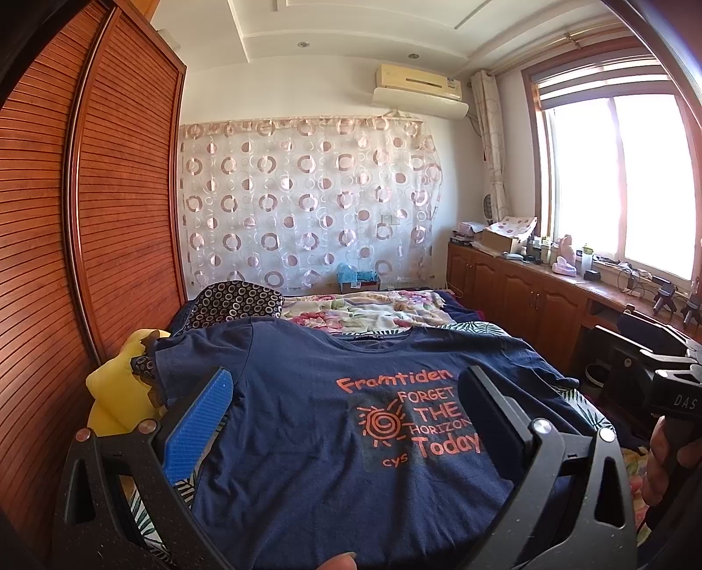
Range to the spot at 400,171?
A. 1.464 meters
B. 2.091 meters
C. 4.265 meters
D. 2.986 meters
B

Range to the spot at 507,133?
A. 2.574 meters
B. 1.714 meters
B

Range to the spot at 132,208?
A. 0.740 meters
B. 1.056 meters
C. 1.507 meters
A

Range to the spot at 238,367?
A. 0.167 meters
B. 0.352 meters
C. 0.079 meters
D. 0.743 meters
B

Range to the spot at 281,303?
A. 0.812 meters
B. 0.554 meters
B

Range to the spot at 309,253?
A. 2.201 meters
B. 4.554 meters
A

